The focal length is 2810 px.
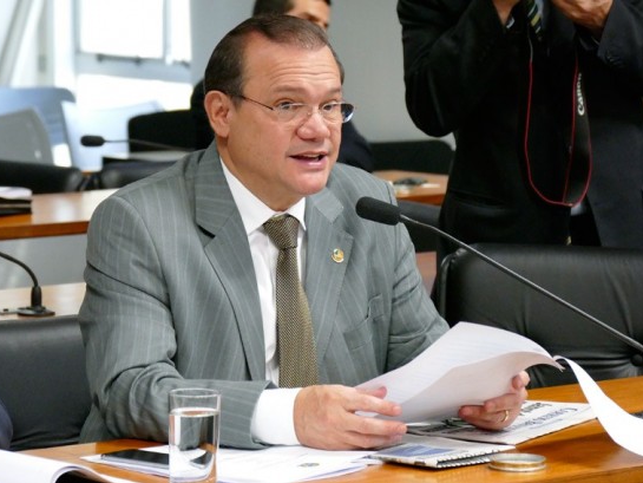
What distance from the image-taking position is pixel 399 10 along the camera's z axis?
633 centimetres

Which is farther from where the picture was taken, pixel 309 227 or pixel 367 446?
pixel 309 227

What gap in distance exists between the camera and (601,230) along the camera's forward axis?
6.23 m

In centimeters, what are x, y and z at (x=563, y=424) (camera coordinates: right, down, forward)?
(37, 28, 425)

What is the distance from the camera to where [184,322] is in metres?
4.58

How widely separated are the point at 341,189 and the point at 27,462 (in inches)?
91.1

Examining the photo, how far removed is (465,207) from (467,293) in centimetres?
93

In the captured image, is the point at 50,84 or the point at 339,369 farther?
the point at 50,84

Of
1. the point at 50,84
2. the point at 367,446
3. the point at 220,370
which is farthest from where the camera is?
the point at 50,84

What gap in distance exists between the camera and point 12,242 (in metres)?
9.85

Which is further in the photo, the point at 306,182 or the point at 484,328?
the point at 306,182

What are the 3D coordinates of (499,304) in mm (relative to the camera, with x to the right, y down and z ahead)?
(347, 122, 5470)

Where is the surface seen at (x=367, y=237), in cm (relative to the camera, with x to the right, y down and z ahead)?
(8, -1, 510)

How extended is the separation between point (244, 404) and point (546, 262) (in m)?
1.53

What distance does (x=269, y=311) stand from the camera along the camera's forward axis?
481 centimetres

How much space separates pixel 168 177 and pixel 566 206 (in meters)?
1.48

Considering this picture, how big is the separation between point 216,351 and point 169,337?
18 centimetres

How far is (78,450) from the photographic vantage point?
13.1 feet

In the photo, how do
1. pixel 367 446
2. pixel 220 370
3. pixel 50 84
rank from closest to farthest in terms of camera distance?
1. pixel 367 446
2. pixel 220 370
3. pixel 50 84

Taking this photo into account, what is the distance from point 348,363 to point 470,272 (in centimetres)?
62

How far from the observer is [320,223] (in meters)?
4.98

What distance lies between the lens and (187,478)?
133 inches

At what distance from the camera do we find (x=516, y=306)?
5497mm
